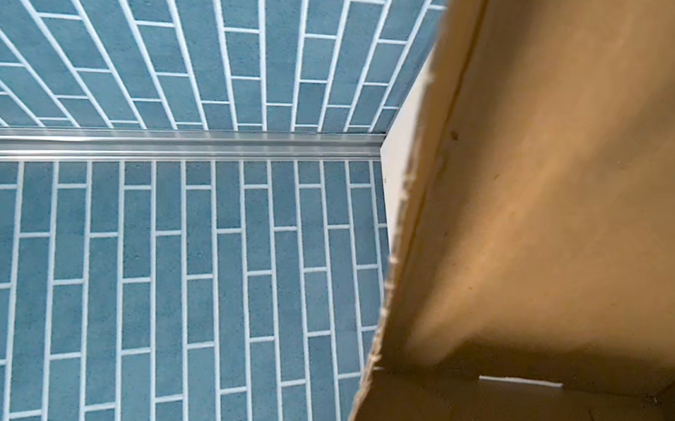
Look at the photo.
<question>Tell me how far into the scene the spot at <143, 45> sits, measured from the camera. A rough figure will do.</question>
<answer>56 cm</answer>
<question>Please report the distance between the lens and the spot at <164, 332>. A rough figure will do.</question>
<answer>71 cm</answer>
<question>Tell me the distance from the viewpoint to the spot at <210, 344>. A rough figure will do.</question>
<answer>71 cm</answer>
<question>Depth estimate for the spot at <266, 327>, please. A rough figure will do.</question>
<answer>72 cm</answer>
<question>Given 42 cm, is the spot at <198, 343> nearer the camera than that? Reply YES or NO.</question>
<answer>NO</answer>
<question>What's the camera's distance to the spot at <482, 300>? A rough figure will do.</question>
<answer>15 cm</answer>
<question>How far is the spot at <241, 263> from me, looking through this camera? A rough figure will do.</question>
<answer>75 cm</answer>
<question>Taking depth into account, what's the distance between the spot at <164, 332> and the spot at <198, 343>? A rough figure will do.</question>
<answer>5 cm</answer>
